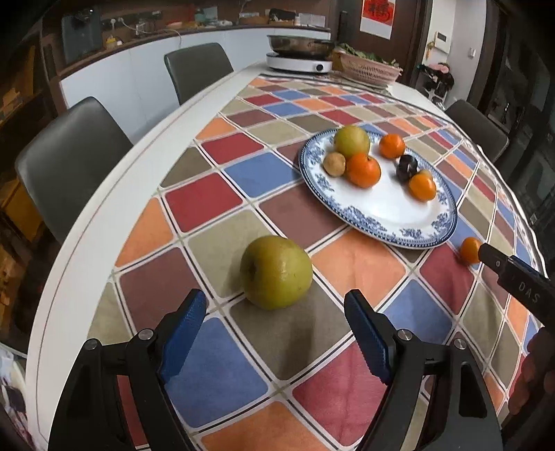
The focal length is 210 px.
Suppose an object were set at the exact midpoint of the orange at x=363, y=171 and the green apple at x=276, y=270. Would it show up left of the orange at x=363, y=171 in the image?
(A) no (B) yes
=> (B) yes
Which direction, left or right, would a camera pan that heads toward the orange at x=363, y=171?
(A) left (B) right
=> (B) right
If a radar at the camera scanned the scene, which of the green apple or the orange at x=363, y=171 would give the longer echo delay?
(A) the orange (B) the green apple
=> (A) the orange
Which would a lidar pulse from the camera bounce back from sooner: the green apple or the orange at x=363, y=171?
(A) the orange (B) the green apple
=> (B) the green apple
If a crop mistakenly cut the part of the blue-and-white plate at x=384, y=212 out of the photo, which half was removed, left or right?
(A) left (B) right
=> (B) right
